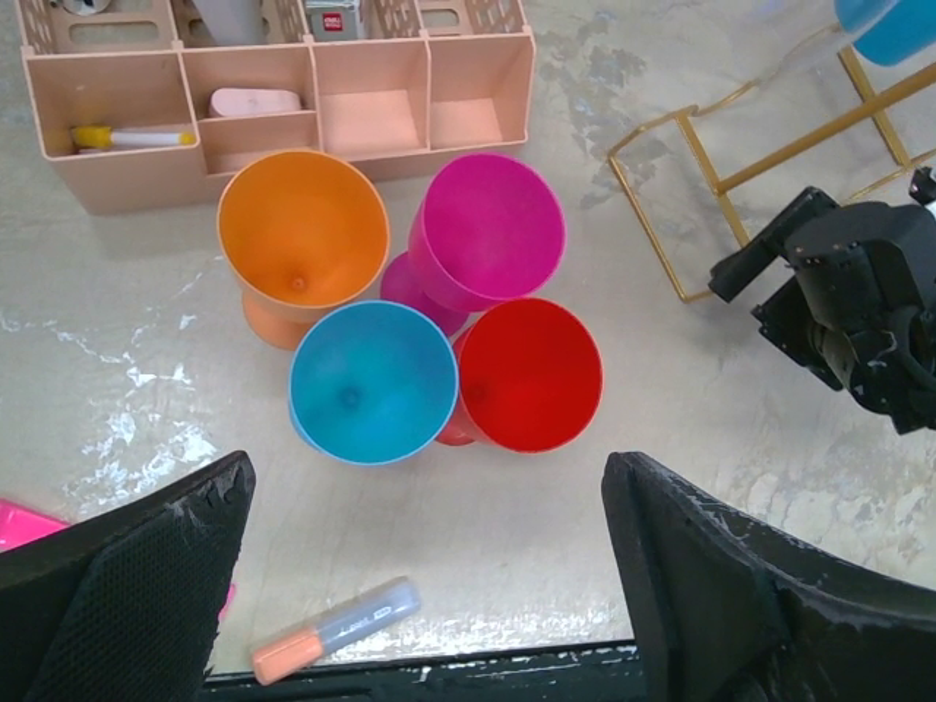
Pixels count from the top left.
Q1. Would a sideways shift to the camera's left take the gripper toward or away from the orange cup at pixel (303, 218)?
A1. toward

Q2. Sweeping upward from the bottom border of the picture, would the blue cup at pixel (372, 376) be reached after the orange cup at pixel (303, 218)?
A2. no

